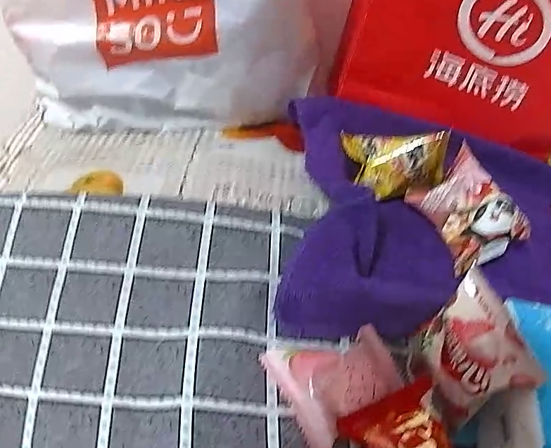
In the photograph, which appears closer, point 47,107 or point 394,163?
point 394,163

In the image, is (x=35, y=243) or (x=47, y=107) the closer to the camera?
(x=35, y=243)

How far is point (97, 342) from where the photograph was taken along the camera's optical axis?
0.691 ft

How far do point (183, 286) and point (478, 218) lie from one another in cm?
19.7

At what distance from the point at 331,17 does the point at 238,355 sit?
35.2cm

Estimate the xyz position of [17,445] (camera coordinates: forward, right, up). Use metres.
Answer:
(0.166, -0.133, -0.094)

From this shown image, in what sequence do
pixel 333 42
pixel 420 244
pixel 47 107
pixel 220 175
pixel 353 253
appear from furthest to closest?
pixel 333 42 → pixel 47 107 → pixel 220 175 → pixel 420 244 → pixel 353 253

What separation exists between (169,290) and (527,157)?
0.350m

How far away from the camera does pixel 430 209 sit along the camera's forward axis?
29.9cm

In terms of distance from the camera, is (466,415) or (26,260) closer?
(466,415)

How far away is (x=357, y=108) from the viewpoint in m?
0.362

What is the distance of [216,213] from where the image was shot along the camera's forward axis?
0.276 meters

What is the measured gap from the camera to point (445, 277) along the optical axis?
274 mm

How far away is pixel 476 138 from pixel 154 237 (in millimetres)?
293

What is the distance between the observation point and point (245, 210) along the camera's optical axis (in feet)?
0.927

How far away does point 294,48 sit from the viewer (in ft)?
1.091

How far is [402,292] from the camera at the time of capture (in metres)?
0.219

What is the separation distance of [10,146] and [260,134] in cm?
22.2

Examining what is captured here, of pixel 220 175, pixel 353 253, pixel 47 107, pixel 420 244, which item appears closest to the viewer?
pixel 353 253

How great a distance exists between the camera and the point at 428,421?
0.181 metres

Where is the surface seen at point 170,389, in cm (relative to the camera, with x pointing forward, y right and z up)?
(19.8, -5.4, -7.7)

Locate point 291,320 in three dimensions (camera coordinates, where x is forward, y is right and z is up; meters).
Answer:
(0.230, 0.009, -0.052)
